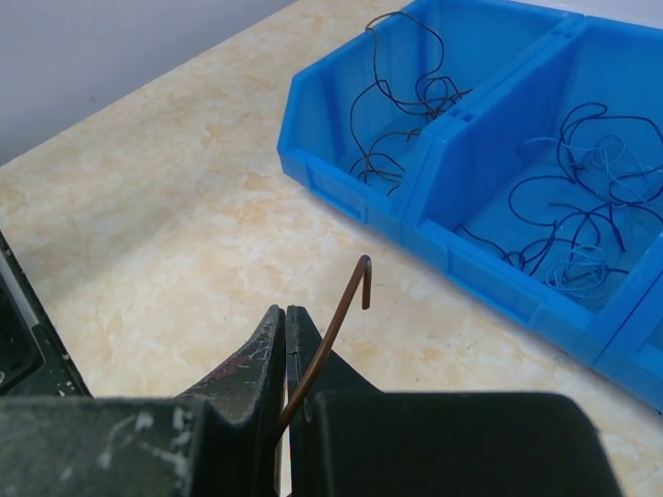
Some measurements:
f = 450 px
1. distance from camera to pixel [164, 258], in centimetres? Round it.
Pixel [164, 258] sits about 43cm away.
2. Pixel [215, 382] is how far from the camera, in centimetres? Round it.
Approximately 8cm.
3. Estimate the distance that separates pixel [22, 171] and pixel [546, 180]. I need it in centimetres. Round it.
Straight line: 62cm.
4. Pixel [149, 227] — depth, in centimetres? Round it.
Roughly 46cm from the viewpoint.
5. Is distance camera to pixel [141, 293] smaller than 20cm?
No.
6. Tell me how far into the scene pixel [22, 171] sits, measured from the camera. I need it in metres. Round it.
Around 0.56m.
